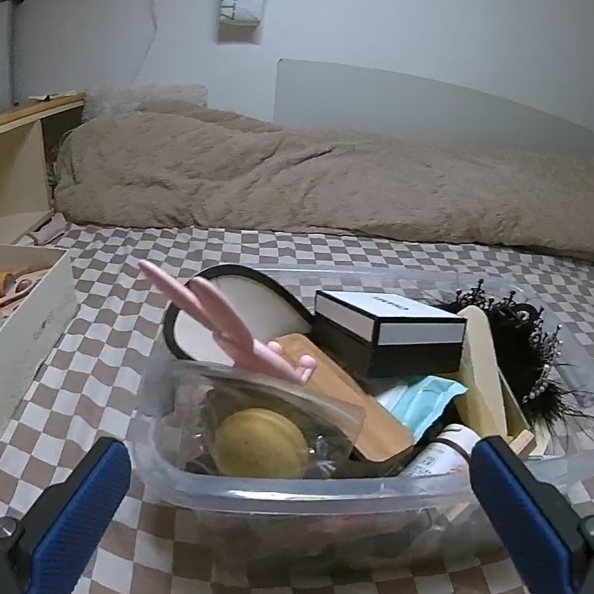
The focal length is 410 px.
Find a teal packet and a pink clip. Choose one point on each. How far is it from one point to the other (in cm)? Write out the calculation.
Teal packet: pixel (423, 400), depth ≈ 30.8 cm
Pink clip: pixel (228, 327), depth ≈ 22.0 cm
Difference across the image ≈ 15.0 cm
Depth difference = 30.8 - 22.0 = 8.8 cm
Total distance = sqrt(difference across the image^2 + depth difference^2) = sqrt(15.0^2 + 8.8^2) = 17.4 cm
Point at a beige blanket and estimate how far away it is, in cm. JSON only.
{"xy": [367, 188], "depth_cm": 94.7}
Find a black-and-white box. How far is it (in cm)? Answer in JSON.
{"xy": [390, 331], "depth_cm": 29.7}
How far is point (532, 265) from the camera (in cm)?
90.5
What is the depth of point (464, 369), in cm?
33.2
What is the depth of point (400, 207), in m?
0.93
